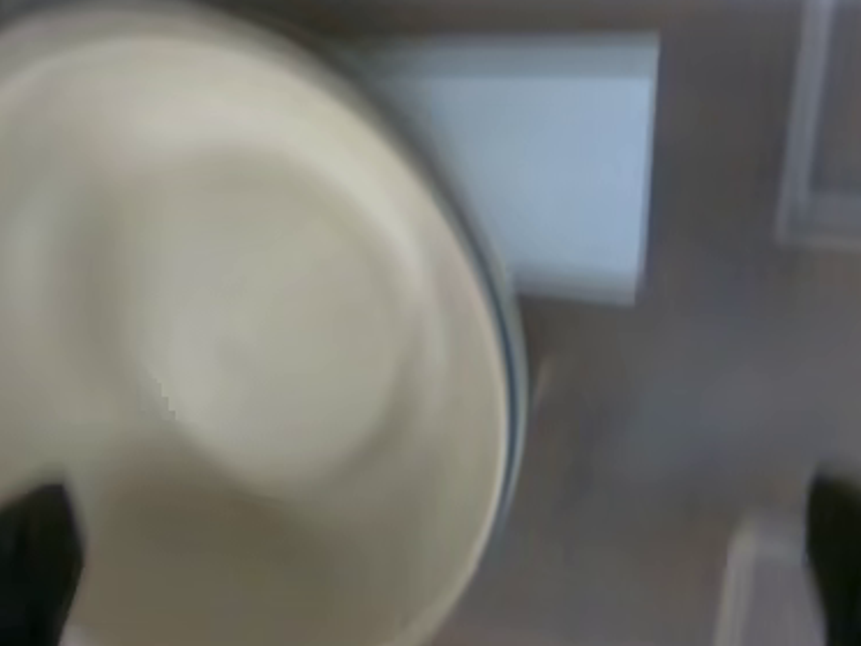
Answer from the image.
Laterally, the white bowl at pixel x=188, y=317 lies away from the gripper tips by 86 mm to the left.
The forward offset of the white bowl from the gripper's fingertips along the gripper's axis is 160 mm.
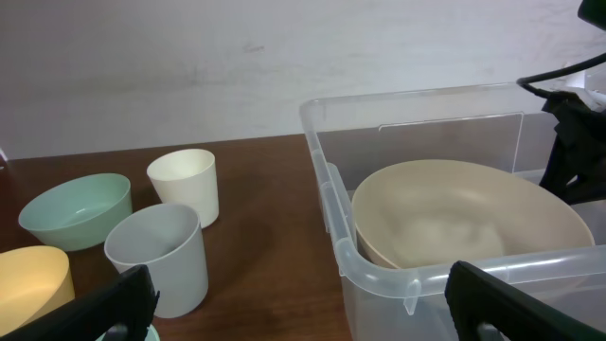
Laterally, the green bowl at pixel x=72, y=214 lies away from the gripper tips by 315 mm to the left.
The forward offset of the green bowl at pixel x=72, y=214 from the gripper's fingertips along the gripper's axis is 273 mm.
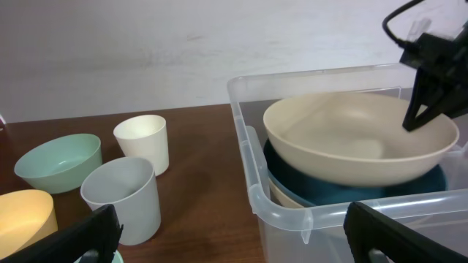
Laterally, the yellow bowl at pixel x=28, y=221 lies away from the gripper tips by 270 mm to the left.
The forward offset of the yellow bowl at pixel x=28, y=221 from the gripper's fingertips along the gripper's axis is 152 mm.
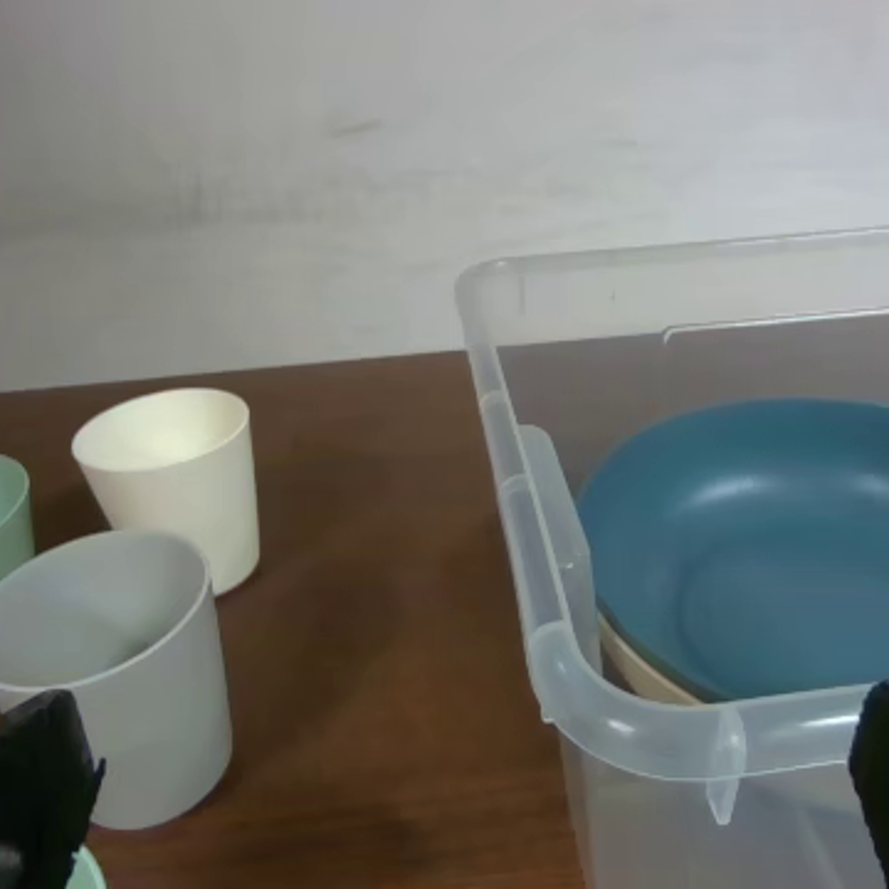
Laterally, the blue plate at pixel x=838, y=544 lies away from the gripper tips by 156 mm to the right.
The forward offset of the blue plate from the gripper's fingertips along the gripper's axis is 226 mm.
